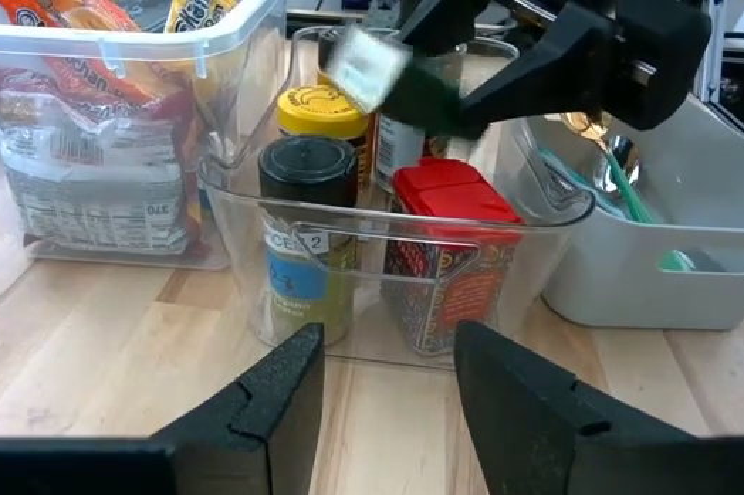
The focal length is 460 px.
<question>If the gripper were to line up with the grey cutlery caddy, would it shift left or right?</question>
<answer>Right</answer>
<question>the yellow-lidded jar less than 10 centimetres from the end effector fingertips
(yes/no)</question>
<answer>No</answer>
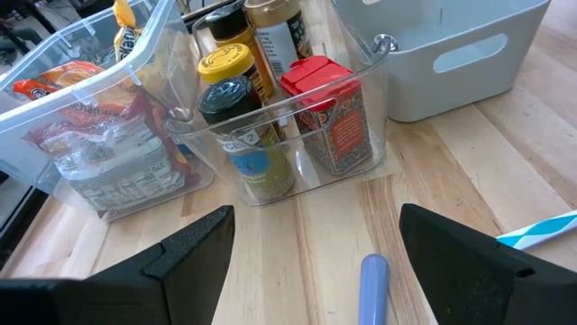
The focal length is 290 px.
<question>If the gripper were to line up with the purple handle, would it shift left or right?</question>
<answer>Right</answer>
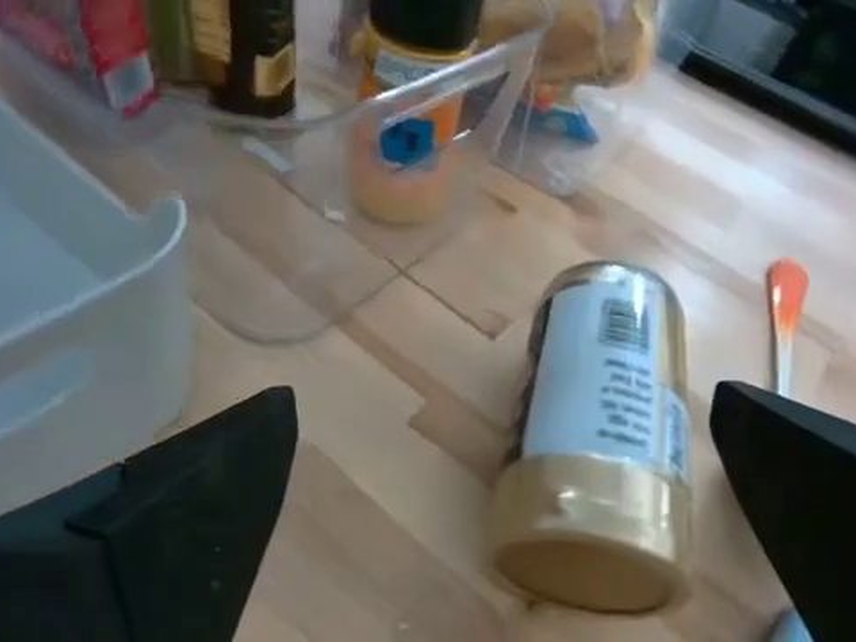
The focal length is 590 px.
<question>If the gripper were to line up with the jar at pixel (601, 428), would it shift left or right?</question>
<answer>Right</answer>
